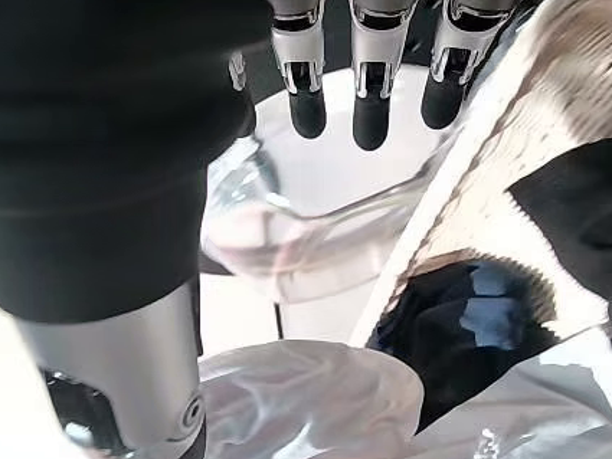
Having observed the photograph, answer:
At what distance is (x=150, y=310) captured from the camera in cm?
7.6

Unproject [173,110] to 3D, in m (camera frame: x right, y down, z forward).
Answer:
(-0.017, -0.016, 0.061)

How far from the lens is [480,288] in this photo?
0.367 meters

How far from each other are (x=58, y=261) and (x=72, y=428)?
3.9 cm

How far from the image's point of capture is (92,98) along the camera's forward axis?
0.177 feet

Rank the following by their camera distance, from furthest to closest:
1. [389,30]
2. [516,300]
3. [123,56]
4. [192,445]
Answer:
[516,300] → [389,30] → [192,445] → [123,56]

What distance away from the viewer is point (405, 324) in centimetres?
38.8

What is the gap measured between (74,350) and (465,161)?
11.66 inches

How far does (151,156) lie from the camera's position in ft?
0.200

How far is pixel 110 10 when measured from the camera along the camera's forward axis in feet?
0.162

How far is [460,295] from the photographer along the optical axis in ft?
1.236

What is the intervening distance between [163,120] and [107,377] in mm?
47

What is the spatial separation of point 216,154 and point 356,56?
0.115 m

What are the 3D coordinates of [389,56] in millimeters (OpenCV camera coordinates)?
(30, -61, 163)

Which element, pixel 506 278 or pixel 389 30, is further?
pixel 506 278

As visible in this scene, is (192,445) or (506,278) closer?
(192,445)

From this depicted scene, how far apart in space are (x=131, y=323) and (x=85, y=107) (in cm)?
3.6

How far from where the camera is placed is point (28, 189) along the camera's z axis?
0.057 meters

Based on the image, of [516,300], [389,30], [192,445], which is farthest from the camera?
[516,300]

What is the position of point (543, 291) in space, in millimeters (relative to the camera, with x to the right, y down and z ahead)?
(185, 48, 349)

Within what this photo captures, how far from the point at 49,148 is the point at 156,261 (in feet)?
0.075

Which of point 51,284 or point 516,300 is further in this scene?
point 516,300

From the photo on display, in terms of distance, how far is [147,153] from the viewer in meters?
0.060
